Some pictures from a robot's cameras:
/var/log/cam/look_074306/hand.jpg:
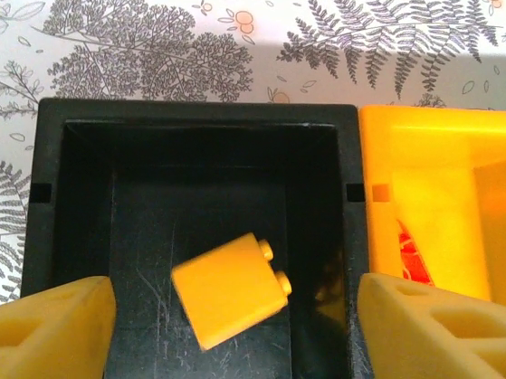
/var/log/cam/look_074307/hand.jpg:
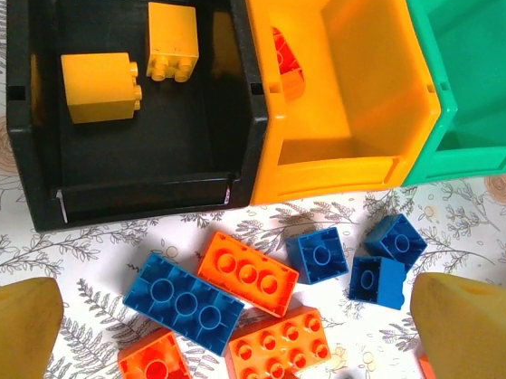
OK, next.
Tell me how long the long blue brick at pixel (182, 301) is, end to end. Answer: ~0.064 m
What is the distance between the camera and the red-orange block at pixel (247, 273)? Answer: ~0.232 m
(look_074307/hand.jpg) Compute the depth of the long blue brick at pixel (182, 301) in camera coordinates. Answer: ~0.205 m
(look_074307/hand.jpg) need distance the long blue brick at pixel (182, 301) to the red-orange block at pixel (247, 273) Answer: ~0.048 m
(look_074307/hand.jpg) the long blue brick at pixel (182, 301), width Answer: ~0.031 m
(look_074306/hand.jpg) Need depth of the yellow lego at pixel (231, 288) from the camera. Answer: ~0.159 m
